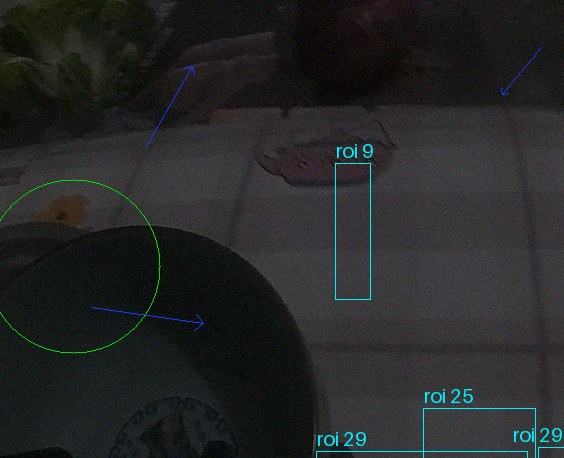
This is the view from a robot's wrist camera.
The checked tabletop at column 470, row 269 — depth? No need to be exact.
27 cm
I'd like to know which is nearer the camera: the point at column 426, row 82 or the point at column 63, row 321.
the point at column 63, row 321
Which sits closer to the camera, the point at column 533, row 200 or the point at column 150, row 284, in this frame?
the point at column 150, row 284
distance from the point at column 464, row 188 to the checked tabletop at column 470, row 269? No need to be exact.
5 cm
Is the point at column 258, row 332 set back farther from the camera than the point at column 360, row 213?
no
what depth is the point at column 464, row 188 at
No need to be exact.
30 cm
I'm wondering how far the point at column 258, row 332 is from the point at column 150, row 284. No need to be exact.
3 cm
